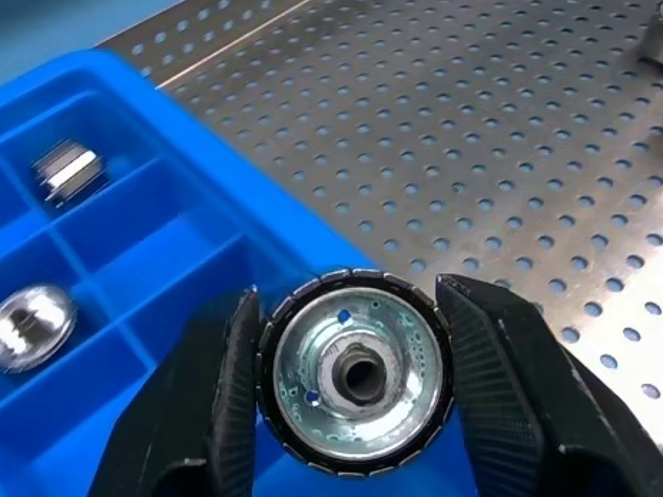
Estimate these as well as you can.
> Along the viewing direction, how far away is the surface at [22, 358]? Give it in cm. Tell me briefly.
The surface at [22, 358] sits 18.7 cm from the camera.
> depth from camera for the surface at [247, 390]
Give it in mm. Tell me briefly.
The depth of the surface at [247, 390] is 88 mm.
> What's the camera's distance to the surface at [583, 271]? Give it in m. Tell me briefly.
Seen from the camera, the surface at [583, 271] lies at a depth of 0.233 m.
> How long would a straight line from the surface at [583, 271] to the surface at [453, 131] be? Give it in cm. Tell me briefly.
Straight-line distance, the surface at [583, 271] to the surface at [453, 131]: 9.4 cm.
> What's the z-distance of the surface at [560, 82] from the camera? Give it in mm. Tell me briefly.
The surface at [560, 82] appears at a camera distance of 301 mm.
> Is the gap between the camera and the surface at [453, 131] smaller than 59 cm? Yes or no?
yes
